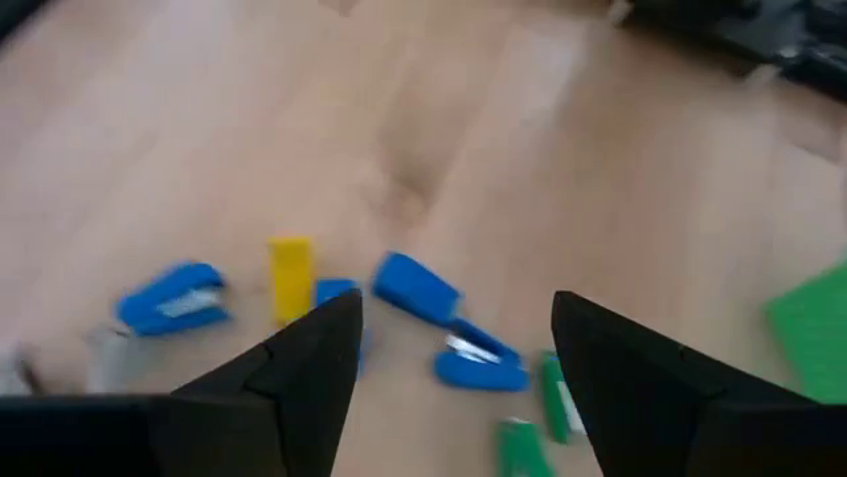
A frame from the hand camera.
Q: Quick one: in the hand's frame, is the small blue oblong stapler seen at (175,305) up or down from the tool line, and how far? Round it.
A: down by 3 cm
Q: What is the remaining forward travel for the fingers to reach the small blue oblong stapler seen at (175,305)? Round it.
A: approximately 6 cm
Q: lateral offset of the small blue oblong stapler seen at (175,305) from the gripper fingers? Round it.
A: left by 11 cm
